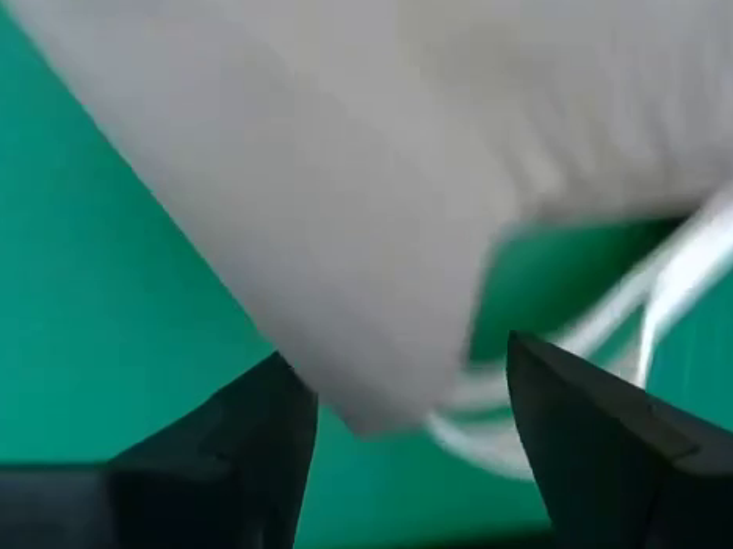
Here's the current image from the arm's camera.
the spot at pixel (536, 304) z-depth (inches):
6.2
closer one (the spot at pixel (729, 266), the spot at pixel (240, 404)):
spot at pixel (240, 404)
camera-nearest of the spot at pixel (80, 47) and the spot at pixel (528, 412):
spot at pixel (528, 412)
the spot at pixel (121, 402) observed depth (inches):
5.8
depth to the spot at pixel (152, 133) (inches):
5.0
